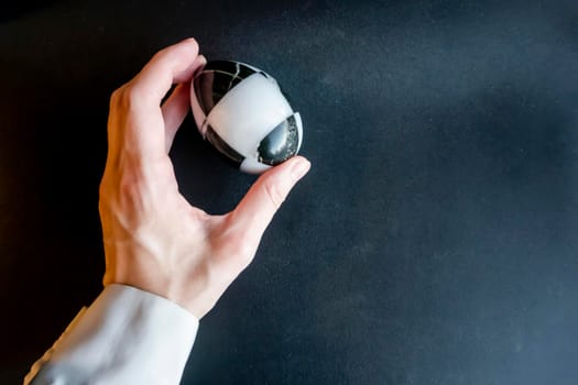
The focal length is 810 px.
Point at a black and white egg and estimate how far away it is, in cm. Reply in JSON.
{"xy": [244, 116], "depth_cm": 45.7}
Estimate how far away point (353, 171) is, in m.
0.518
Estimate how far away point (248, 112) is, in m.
0.458
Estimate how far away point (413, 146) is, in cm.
51.9
